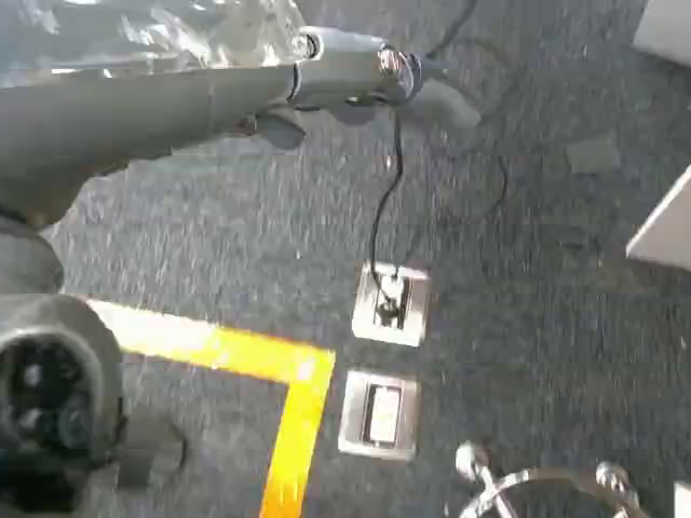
If the camera were level and pointing due north, would the yellow floor marking located at [170, 337] be toward the west or east? West.
Horizontally in the camera view, the space between the small floor socket located at [398, 328] and the yellow floor marking located at [170, 337] lies on which side of the yellow floor marking located at [170, 337], right or left? Right.
